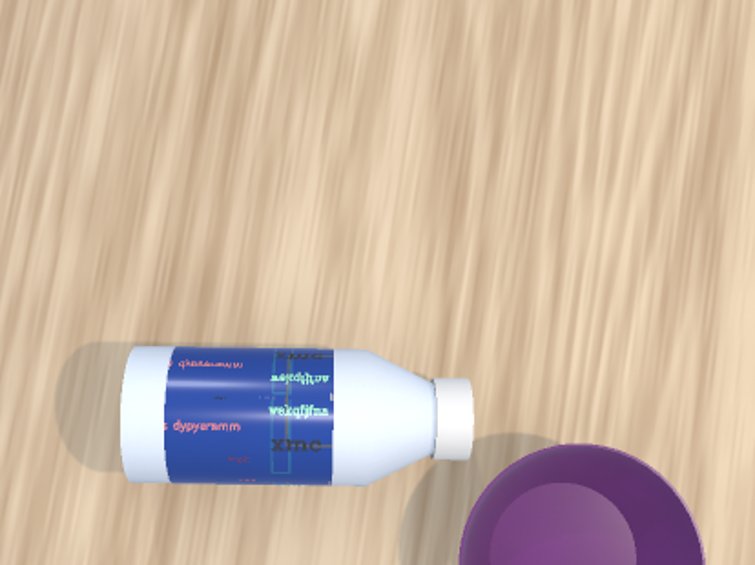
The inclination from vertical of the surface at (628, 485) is 31°.
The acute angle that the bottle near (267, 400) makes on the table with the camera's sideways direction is 0°.
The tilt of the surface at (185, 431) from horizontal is 13°.
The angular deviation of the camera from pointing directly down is 9°.
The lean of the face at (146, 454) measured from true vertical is 55°.
